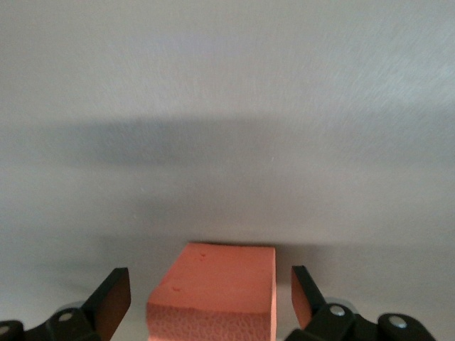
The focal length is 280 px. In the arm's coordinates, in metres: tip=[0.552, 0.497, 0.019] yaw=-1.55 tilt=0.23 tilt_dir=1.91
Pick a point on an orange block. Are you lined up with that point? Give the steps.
Orange block: at (217, 293)
Going straight down, the gripper lands at: (211, 271)
Offset right in the image ≈ 0.011 m
Offset up in the image ≈ 0.006 m, after correcting for the viewing angle (in raw pixels, the point is below the landing spot)
Image right, in the arm's axes = (cos(yaw), sin(yaw)) = (cos(-1.55), sin(-1.55)) = (0.021, -1.000)
Image up, in the arm's axes = (-sin(yaw), cos(yaw)) = (1.000, 0.021)
Move = offset right × image right + offset up × image up = 0.011 × (0.021, -1.000) + 0.006 × (1.000, 0.021) = (0.006, -0.011) m
Goal = tip + move = (0.552, 0.497) + (0.006, -0.011) = (0.558, 0.486) m
Distance to move = √(0.006² + (-0.011)²) = 0.013 m
Lined up (within 0.02 m)? 0.013 < 0.02, so yes
